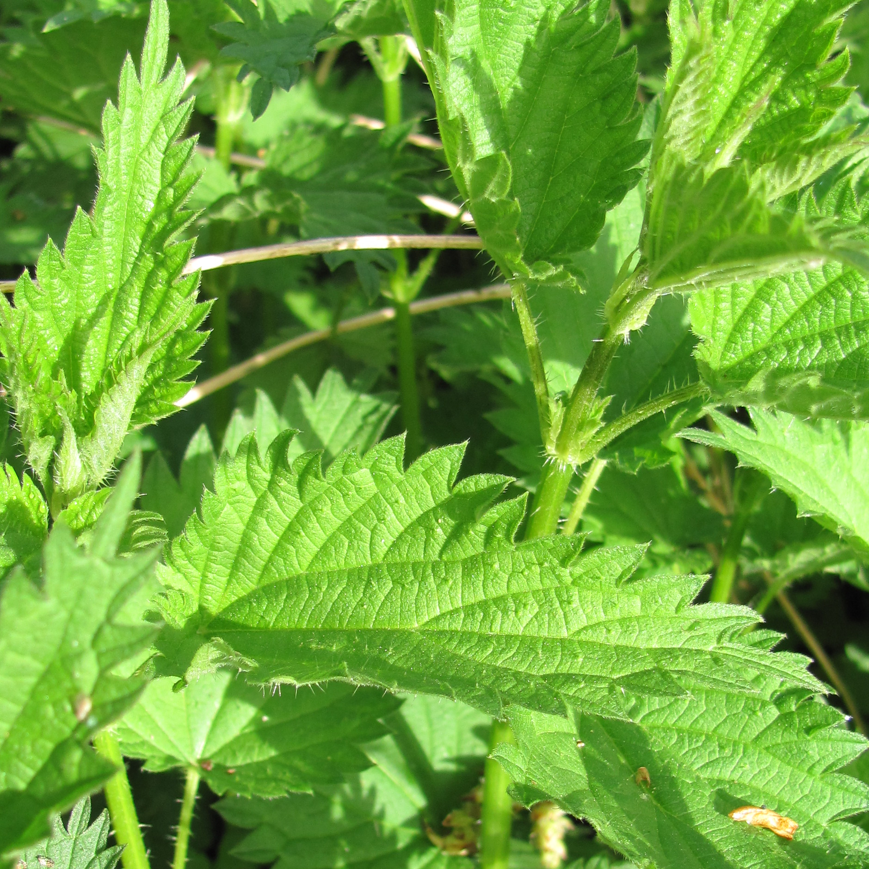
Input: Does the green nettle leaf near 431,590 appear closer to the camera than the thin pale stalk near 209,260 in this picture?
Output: yes
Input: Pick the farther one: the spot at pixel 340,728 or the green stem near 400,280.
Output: It's the green stem near 400,280.
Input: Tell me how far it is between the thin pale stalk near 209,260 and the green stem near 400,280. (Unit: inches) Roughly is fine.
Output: Roughly 2 in in a straight line.
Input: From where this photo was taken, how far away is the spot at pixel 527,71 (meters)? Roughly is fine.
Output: Maybe 0.21 m.
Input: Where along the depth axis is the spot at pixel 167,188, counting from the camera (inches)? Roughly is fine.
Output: Roughly 8 in.
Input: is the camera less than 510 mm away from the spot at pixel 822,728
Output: yes
